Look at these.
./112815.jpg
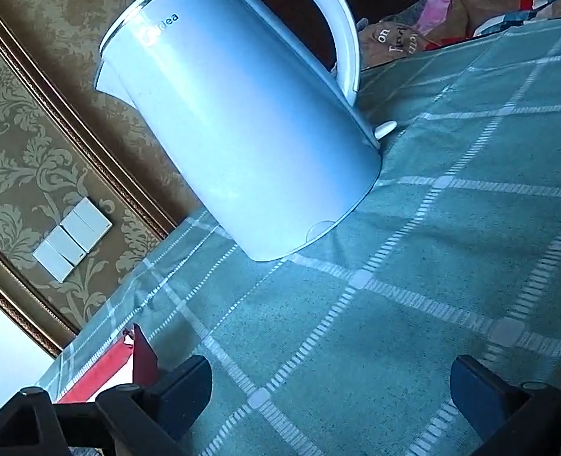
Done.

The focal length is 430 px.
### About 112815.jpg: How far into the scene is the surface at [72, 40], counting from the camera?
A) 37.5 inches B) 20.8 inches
A)

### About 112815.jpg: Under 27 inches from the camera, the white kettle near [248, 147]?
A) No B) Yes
B)

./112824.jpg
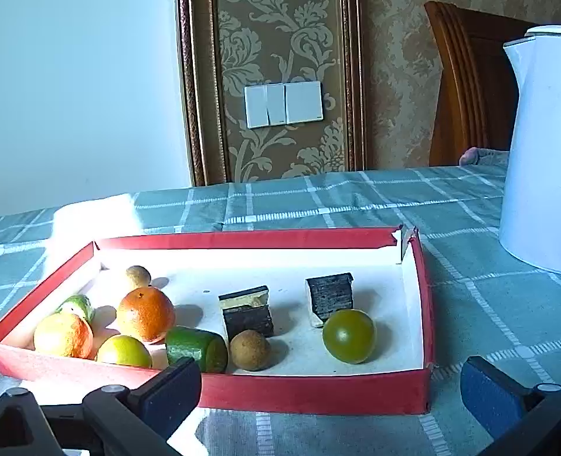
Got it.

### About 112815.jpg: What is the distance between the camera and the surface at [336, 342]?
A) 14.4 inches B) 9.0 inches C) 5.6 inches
B)

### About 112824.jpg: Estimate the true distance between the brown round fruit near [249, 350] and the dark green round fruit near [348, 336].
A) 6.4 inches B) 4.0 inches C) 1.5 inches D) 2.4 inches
D)

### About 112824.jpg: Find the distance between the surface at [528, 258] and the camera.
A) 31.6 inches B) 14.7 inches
B)

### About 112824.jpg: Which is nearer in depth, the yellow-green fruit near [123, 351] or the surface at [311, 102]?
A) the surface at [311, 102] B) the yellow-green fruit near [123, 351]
B)

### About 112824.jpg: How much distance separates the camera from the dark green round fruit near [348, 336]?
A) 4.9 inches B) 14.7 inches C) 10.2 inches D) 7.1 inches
C)

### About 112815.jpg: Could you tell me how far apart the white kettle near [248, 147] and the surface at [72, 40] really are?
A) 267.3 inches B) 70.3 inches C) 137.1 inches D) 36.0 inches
D)

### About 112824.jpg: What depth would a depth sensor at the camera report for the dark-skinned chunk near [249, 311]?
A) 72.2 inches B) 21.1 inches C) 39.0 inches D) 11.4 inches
D)

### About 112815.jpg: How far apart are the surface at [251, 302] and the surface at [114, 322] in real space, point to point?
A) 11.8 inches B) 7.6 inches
A)

